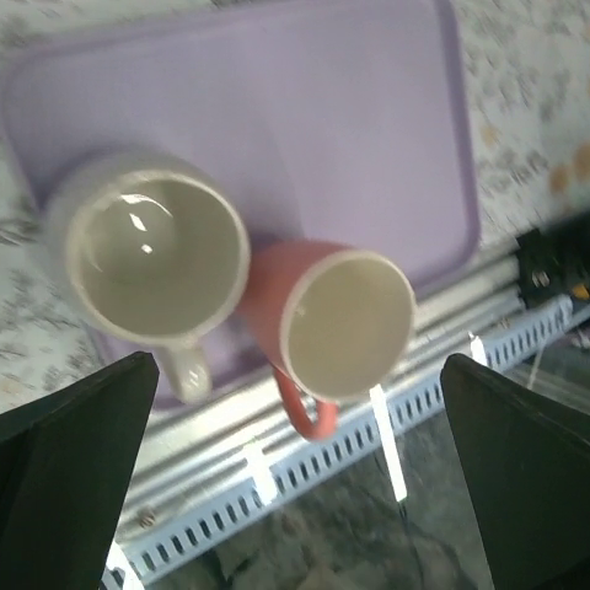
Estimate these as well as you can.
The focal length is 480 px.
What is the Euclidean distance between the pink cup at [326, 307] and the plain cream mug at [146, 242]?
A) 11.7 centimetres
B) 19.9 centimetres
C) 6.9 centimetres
A
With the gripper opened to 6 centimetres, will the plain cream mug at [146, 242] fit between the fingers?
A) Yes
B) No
B
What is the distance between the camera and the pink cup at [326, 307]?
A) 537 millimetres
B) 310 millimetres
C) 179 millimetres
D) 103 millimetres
B
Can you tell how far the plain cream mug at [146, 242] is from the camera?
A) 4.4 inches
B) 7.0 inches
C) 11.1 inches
C
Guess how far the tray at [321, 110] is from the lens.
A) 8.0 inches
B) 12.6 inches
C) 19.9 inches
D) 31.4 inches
B
